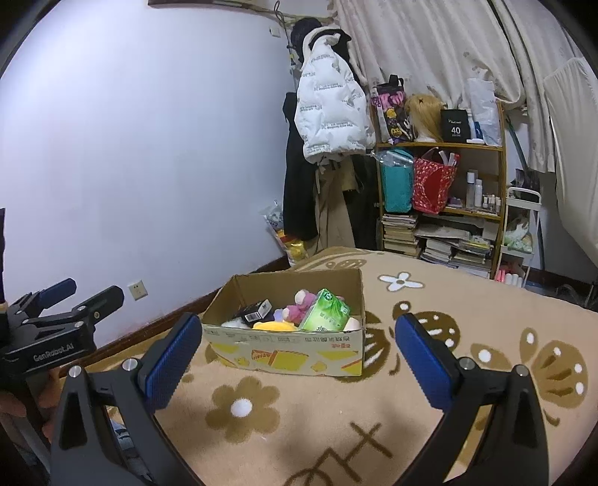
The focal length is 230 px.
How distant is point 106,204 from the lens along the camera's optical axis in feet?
2.634

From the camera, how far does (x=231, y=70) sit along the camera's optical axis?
103.5 centimetres

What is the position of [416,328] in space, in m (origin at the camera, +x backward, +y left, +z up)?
(-0.086, -0.051, -0.035)

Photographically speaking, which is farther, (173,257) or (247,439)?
(173,257)

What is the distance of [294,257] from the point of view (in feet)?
4.621

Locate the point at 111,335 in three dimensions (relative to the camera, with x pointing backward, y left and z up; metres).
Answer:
(-0.886, 1.023, -0.474)

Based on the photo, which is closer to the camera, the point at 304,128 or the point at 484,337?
the point at 484,337

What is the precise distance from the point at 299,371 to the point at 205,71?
1.438 m

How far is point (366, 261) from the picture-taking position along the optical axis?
64.0 cm

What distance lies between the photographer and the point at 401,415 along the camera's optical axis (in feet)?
0.746

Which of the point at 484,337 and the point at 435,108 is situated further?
the point at 435,108

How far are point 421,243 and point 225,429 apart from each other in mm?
1221

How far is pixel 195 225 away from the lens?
3.759 ft

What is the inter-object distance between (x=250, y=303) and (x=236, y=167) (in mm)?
991

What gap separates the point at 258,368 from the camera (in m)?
0.339

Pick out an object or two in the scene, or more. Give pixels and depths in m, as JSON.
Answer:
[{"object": "brown cardboard box", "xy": [292, 345], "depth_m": 0.289}, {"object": "wooden bookshelf", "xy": [471, 214], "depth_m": 0.864}, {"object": "tan flower-patterned carpet", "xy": [373, 430], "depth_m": 0.219}]

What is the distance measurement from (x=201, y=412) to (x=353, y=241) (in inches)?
46.12

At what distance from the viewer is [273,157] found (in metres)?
1.367
